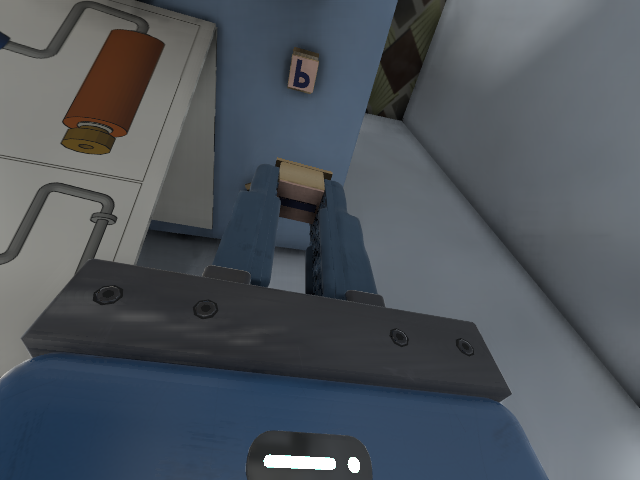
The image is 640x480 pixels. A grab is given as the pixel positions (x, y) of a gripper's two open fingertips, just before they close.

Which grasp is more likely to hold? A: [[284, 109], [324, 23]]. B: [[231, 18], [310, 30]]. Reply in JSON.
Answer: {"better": "A", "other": "misses"}

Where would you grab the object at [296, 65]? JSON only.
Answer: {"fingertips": [[276, 63], [328, 76]]}

